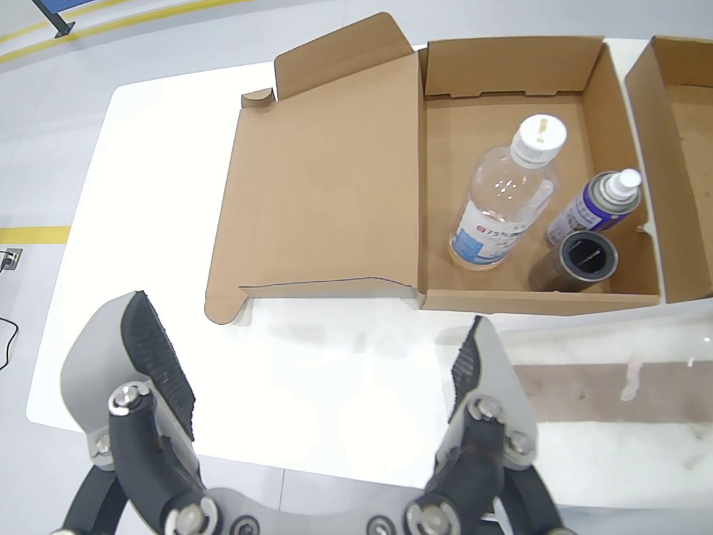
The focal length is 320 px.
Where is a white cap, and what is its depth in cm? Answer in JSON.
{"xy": [540, 140], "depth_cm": 20.1}
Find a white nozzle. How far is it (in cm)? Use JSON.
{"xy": [626, 183], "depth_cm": 25.0}
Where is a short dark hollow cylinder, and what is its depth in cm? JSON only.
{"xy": [576, 264], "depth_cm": 30.0}
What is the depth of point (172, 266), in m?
0.46
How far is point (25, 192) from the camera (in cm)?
169.3
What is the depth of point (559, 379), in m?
0.33
